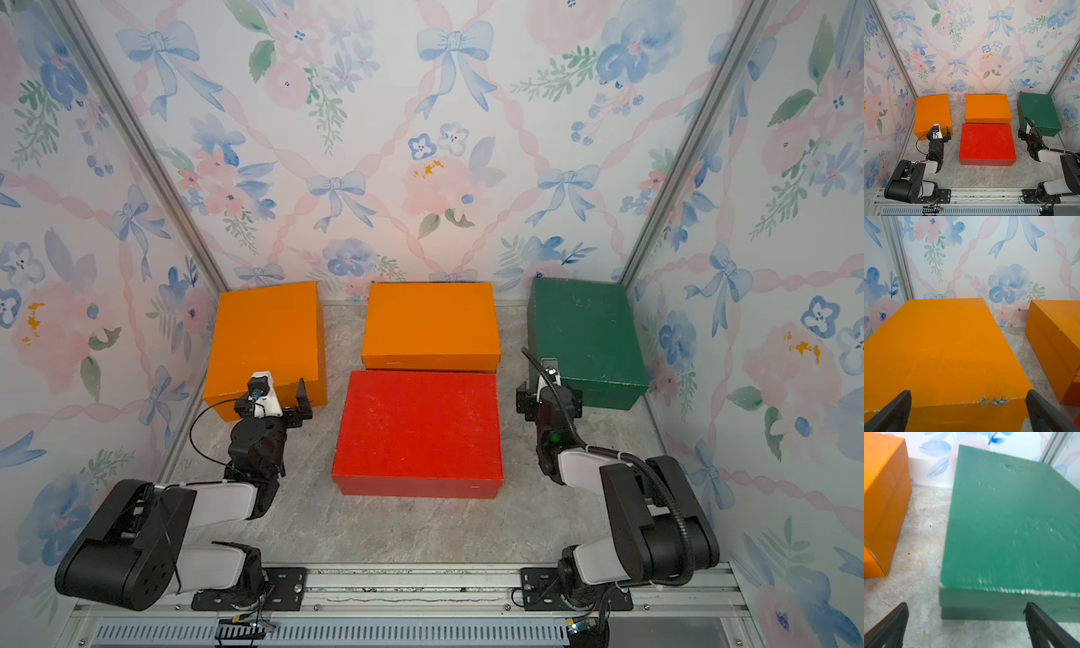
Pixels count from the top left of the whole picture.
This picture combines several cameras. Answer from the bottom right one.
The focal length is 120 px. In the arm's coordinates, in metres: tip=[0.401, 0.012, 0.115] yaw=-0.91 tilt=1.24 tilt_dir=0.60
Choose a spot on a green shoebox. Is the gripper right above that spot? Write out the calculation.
Green shoebox: at (1038, 529)
Going straight down, the gripper lands at: (958, 633)
Error right in the image ≈ 0.076 m
Error up in the image ≈ 0.078 m
Image right, in the arm's axes = (cos(yaw), sin(yaw)) = (cos(-0.91), sin(-0.91)) = (0.614, -0.790)
Image up, in the arm's axes = (-sin(yaw), cos(yaw)) = (0.790, 0.614)
Move = error right × image right + error up × image up = 0.076 × (0.614, -0.790) + 0.078 × (0.790, 0.614) = (0.108, -0.012) m
Target = tip + move = (0.401, 0.012) + (0.108, -0.012) = (0.509, 0.000) m
Distance to move = √(0.108² + (-0.012)²) = 0.109 m
Lined up (within 0.02 m)? 0.109 ≥ 0.02, so no
